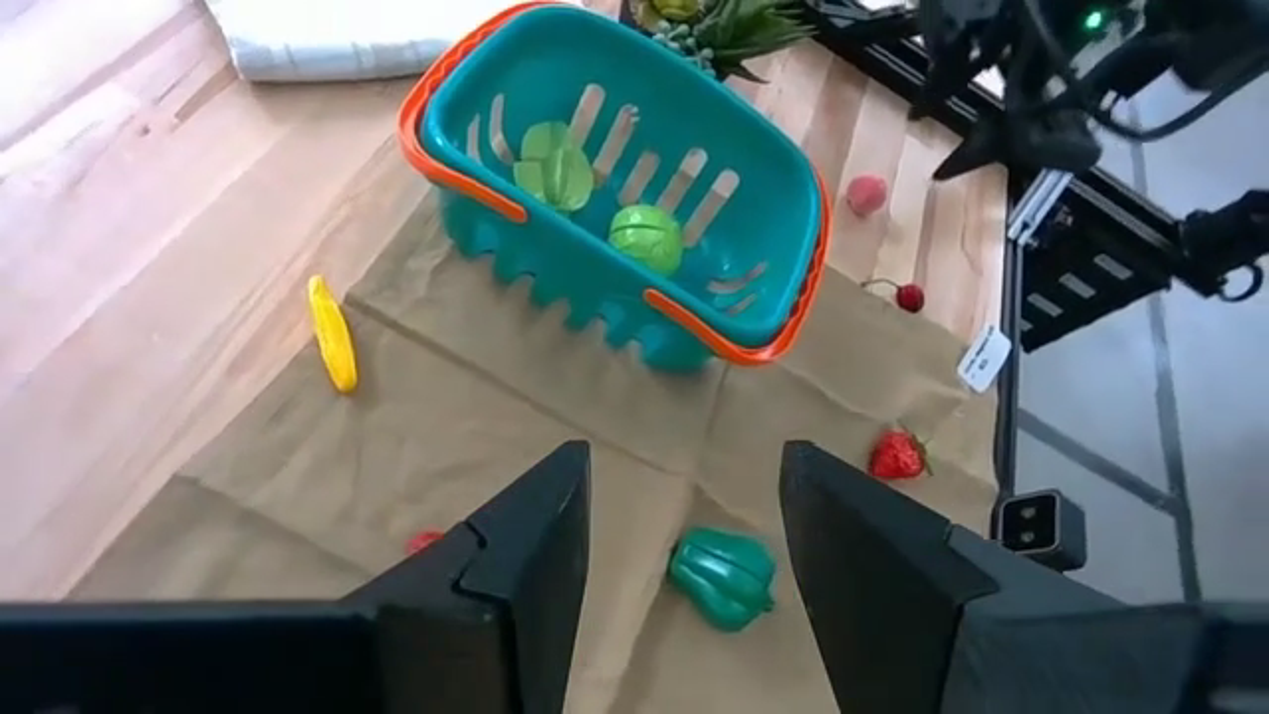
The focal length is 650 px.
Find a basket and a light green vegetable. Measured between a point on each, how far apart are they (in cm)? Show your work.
Basket: at (689, 155), depth ≈ 43.0 cm
Light green vegetable: at (552, 171), depth ≈ 39.4 cm
Difference in the image plane ≈ 8.9 cm
Depth difference = 43.0 - 39.4 = 3.6 cm
Distance = √(difference in the image plane² + depth difference²) = √(8.9² + 3.6²) = 9.6 cm
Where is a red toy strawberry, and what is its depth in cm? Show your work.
Location: (897, 463)
Edge pixels: (873, 454), (922, 454)
Apparent size = 922 - 873 = 49 px
Actual size ≈ 3.2 cm
Depth = focal length · actual size / apparent size = 650 · 3.2 / 49 = 42.4 cm
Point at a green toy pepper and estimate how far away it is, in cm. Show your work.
Location: (720, 562)
Edge pixels: (688, 530), (761, 612)
Apparent size = √((761 - 688)² + (612 - 530)²) = 110 px
Actual size ≈ 5.5 cm
Depth = focal length · actual size / apparent size = 650 · 5.5 / 110 = 32.5 cm
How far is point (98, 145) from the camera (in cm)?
33.7
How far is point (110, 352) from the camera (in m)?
0.299
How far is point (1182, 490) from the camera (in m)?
2.007
